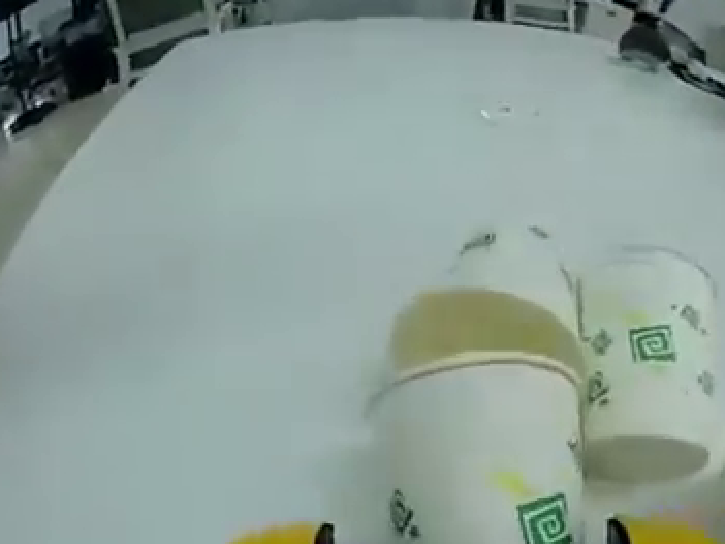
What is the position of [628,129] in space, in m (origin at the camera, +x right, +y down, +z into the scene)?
(0.300, -0.180, 0.428)

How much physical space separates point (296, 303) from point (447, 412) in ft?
0.449

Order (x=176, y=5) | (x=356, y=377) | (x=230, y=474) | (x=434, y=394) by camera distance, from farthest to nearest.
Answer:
1. (x=176, y=5)
2. (x=356, y=377)
3. (x=230, y=474)
4. (x=434, y=394)

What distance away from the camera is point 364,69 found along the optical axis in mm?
542

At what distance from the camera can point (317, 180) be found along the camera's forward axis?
32.5 centimetres

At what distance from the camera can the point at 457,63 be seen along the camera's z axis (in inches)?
22.64

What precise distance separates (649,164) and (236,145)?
1.307ft

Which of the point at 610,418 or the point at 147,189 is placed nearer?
the point at 610,418

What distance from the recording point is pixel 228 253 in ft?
0.880

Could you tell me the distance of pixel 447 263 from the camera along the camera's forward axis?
0.252m

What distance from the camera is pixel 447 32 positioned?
0.750 metres

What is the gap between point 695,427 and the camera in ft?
0.365

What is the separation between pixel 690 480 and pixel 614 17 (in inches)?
132.74

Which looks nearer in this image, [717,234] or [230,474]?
[230,474]

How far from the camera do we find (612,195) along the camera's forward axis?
31.3 centimetres

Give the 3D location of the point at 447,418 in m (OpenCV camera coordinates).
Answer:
(0.022, 0.039, 0.111)

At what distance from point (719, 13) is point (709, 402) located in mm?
1511

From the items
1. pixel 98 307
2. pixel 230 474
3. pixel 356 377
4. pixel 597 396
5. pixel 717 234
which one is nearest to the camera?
pixel 597 396

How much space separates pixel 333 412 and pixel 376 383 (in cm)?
2.4

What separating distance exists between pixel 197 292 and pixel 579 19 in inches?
126.03

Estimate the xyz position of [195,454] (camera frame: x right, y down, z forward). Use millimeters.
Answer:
(-78, 75, 172)

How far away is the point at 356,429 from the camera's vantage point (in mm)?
178

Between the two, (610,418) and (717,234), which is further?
(717,234)
